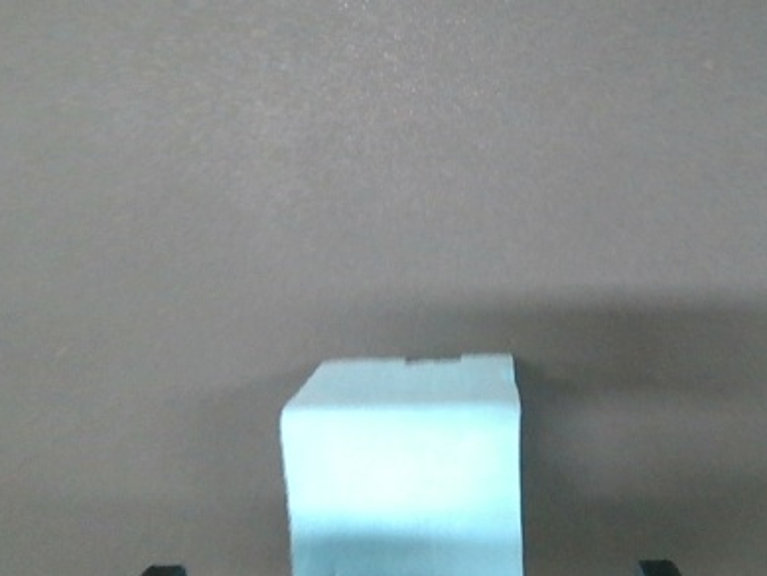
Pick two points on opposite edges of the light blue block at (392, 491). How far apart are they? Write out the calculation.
Real size ≈ 5.8 cm
Edge pixels: (288, 494), (518, 489)
Apparent size = √((518 - 288)² + (494 - 489)²) = 230 px
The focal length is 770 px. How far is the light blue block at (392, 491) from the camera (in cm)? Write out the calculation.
Distance = focal length × real size / apparent size = 770 × 5.8 / 230 = 19.4 cm
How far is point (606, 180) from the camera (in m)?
0.233
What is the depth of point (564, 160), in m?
0.232
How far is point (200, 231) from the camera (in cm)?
23.9
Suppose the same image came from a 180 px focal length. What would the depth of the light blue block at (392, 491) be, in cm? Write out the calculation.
Distance = focal length × real size / apparent size = 180 × 5.8 / 230 = 4.5 cm
